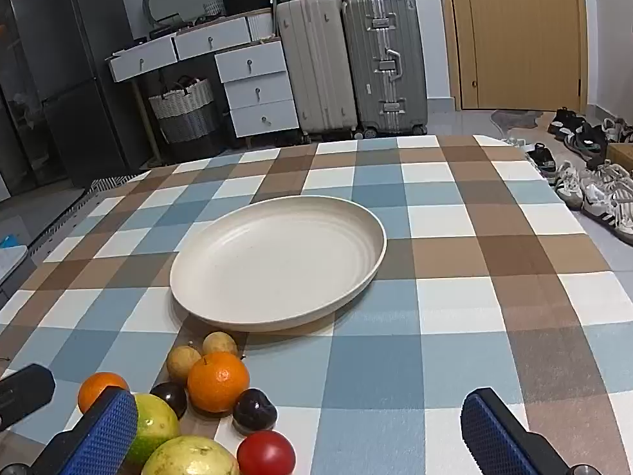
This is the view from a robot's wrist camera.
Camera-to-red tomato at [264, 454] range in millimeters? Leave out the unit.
216
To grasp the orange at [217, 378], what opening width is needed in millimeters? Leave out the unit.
38
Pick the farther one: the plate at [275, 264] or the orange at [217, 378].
plate
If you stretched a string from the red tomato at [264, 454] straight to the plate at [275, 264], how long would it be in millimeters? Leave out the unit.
226
